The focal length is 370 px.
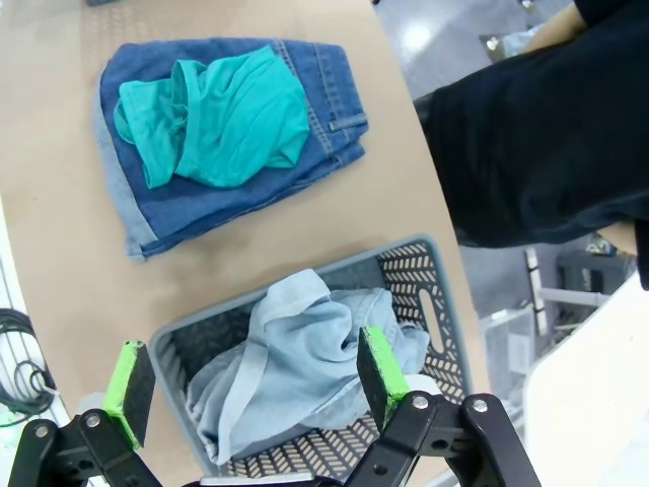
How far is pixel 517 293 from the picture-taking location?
1.568 metres

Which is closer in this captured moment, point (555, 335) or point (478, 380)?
point (478, 380)

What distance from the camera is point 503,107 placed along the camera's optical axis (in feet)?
1.527

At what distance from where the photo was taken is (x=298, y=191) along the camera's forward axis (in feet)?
1.436

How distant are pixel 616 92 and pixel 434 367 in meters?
0.411

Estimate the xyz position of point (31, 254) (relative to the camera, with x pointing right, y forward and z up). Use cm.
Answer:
(-37.0, 35.4, -0.5)

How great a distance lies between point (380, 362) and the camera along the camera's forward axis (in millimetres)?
124

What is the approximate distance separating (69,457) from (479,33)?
2.081m

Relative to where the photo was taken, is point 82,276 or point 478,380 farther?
point 478,380

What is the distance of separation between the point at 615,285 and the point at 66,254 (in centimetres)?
187.9

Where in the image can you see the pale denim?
(293, 365)

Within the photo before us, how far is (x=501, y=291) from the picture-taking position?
1.532m

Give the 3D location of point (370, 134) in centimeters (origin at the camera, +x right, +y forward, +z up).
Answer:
(6.4, 49.3, 16.3)

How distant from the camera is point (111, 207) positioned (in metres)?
0.390

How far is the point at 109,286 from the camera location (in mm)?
388

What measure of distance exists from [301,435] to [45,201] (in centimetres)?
44.4

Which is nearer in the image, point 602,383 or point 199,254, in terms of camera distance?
point 199,254

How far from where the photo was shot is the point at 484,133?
0.516 metres
